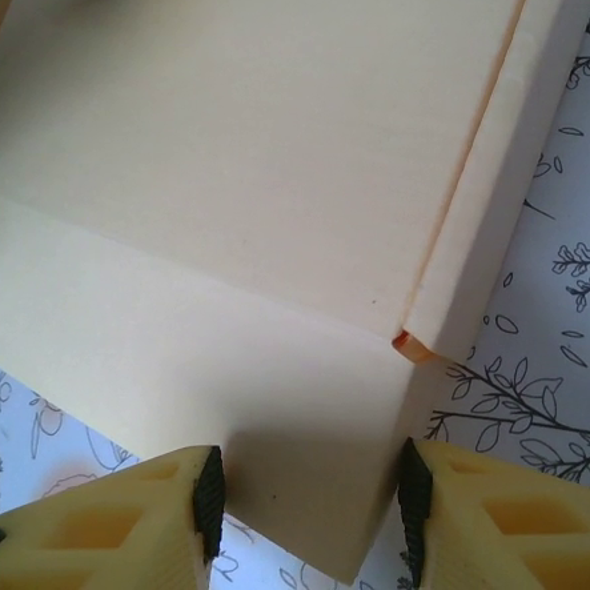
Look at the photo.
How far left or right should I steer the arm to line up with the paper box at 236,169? 15 millimetres to the left, approximately.
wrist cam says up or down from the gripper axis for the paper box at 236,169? Direction: up.
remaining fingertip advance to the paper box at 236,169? 33 millimetres along the approach axis.
